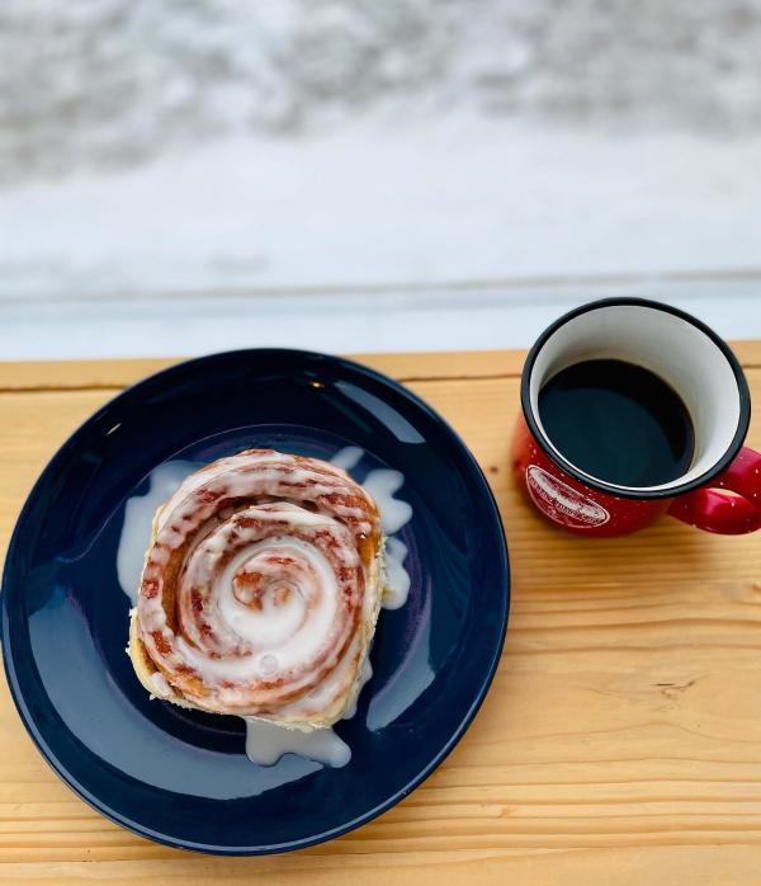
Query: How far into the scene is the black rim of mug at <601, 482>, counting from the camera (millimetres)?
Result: About 519mm.
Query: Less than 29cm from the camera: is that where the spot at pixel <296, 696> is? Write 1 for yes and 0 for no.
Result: 0
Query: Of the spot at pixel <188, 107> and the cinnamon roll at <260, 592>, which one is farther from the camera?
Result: The spot at pixel <188, 107>.
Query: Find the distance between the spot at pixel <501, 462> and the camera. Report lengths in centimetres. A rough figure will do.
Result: About 60cm.
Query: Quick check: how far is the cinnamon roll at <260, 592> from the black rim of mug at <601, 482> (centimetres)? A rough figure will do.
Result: About 14cm.
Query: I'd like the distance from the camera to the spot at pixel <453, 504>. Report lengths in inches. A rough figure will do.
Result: About 22in.
